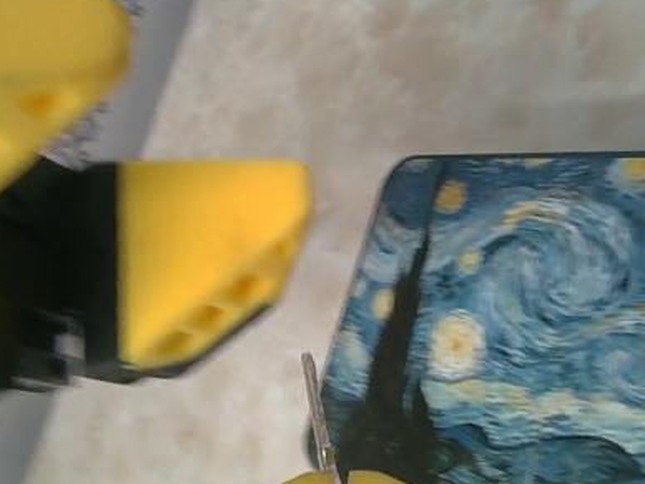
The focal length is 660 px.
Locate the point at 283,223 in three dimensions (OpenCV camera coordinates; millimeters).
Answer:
(-9, -4, 153)

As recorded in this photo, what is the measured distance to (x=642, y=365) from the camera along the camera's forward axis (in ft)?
0.546

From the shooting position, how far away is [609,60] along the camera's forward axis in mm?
295

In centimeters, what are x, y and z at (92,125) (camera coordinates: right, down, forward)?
(-25.3, -12.8, 73.0)

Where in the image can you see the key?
(320, 413)

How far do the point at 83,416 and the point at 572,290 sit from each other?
20.87 inches

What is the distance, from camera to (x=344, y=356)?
25.5 centimetres

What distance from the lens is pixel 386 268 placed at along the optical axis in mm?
252

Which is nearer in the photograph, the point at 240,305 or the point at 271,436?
the point at 240,305

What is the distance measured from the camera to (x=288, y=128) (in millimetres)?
492

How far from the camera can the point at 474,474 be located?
194 mm

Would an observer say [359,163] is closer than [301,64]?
Yes

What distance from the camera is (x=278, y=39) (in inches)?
21.74

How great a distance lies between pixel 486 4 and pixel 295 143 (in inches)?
6.64

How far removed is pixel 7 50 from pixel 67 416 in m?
0.612

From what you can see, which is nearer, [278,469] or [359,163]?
[278,469]

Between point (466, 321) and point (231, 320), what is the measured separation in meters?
0.084

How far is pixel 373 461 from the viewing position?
0.743ft
